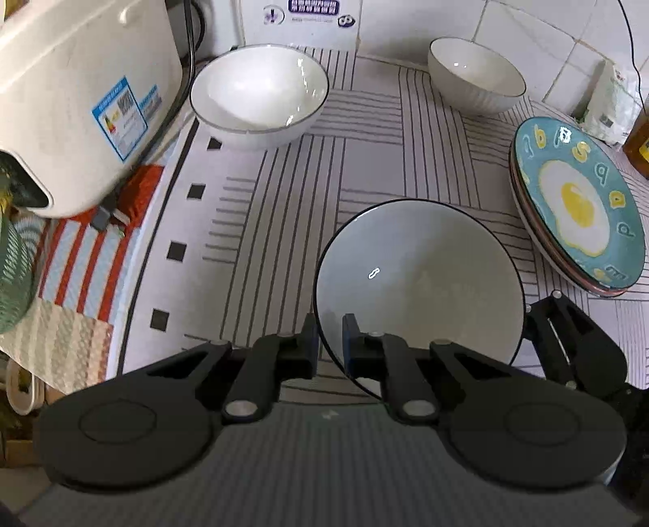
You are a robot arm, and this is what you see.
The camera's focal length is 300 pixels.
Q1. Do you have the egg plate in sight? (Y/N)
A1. Y

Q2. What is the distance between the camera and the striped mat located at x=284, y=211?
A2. Approximately 23.8cm.

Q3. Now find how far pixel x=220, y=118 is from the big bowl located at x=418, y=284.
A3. roughly 22.6cm

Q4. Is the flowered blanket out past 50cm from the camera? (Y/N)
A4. The camera can't see the flowered blanket from here.

